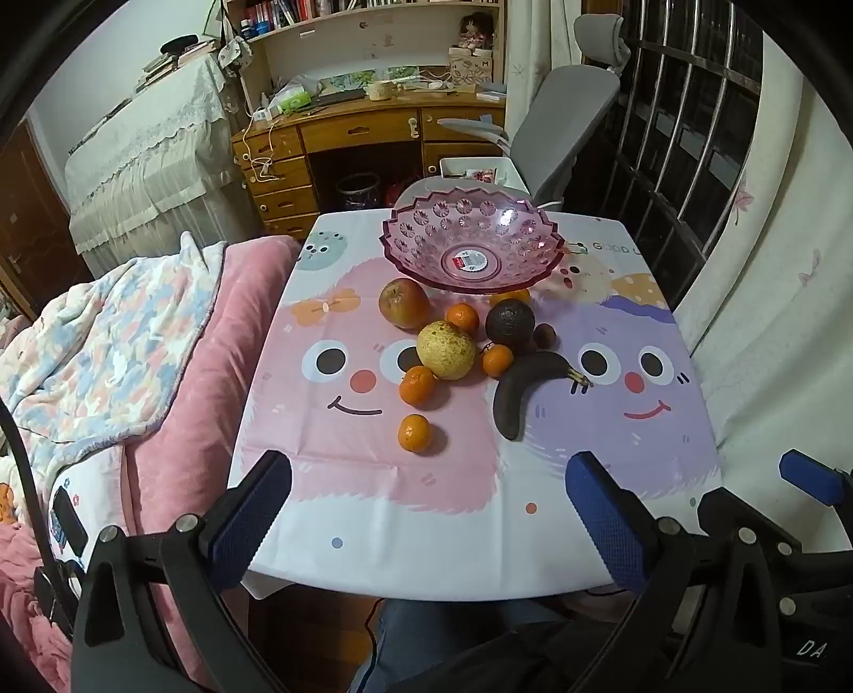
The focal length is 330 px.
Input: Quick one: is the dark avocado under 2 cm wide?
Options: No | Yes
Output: No
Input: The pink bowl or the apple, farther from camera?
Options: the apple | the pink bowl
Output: the pink bowl
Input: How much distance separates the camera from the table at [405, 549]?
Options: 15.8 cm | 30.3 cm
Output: 30.3 cm
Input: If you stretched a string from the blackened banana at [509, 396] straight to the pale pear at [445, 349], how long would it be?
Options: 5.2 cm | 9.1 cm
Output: 9.1 cm
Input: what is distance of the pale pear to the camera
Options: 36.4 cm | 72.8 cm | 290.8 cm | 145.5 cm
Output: 36.4 cm
